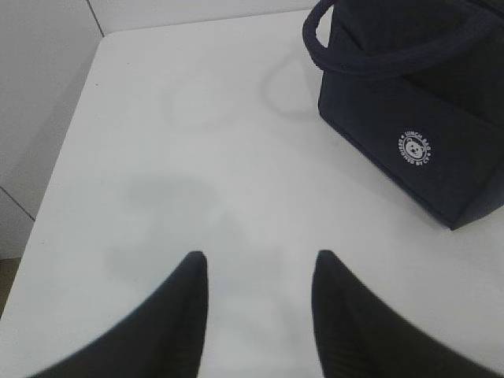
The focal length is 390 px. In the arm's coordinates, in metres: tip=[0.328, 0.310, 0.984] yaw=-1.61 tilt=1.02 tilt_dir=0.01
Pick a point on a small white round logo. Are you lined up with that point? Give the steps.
Small white round logo: at (416, 149)
Going straight down, the gripper lands: below the image
Gap right in the image ≈ 0.135 m
Gap up in the image ≈ 0.192 m
Image right, in the arm's axes = (cos(yaw), sin(yaw)) = (cos(-1.61), sin(-1.61)) = (-0.039, -0.999)
Image up, in the arm's axes = (-sin(yaw), cos(yaw)) = (0.999, -0.039)
Move = gap right × image right + gap up × image up = 0.135 × (-0.039, -0.999) + 0.192 × (0.999, -0.039) = (0.187, -0.142) m
Goal = tip + move = (0.328, 0.310) + (0.187, -0.142) = (0.515, 0.168) m
Distance to move = √(0.187² + (-0.142)²) = 0.235 m
Lined up (within 0.02 m)? 0.235 ≥ 0.02, so no
